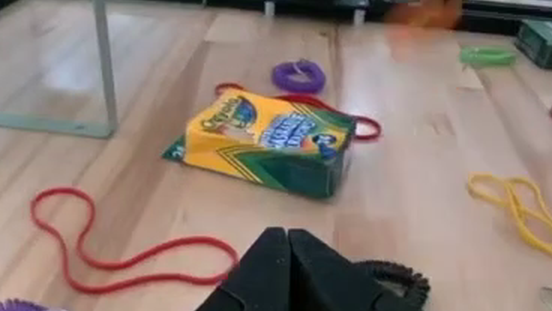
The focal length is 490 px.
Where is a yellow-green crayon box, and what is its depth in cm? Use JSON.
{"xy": [272, 141], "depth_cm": 30.7}
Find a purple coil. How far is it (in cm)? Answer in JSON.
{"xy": [15, 310], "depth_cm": 21.8}
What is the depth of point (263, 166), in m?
0.302
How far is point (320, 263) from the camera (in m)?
0.086
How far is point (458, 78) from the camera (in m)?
0.464
